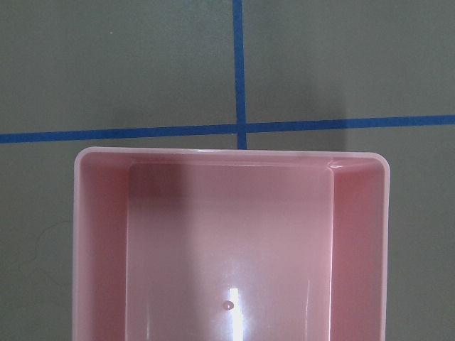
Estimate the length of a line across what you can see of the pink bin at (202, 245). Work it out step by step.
Real size ≈ 24.2 cm
Opposite edges: (73, 243), (386, 247)
Size in pixels = sqrt((386 - 73)^2 + (247 - 243)^2) = 313 px
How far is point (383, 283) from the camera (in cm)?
25.4
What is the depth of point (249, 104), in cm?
35.2
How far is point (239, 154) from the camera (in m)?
0.252
